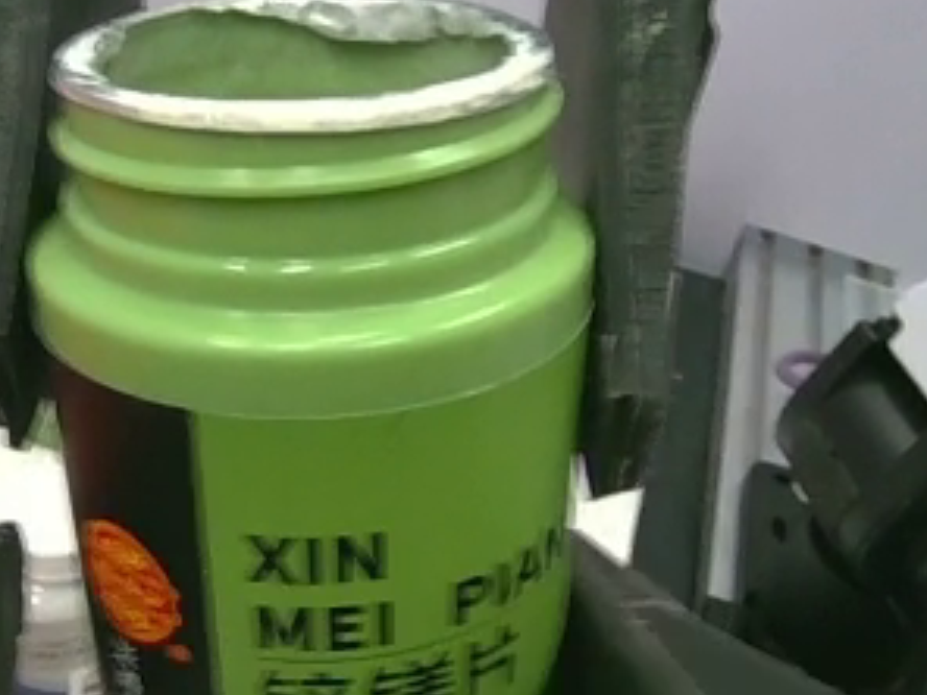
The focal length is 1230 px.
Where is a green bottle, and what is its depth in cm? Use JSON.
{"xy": [308, 270], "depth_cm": 8.8}
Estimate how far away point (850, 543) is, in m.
0.421
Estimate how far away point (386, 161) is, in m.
0.087
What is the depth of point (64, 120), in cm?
9.6
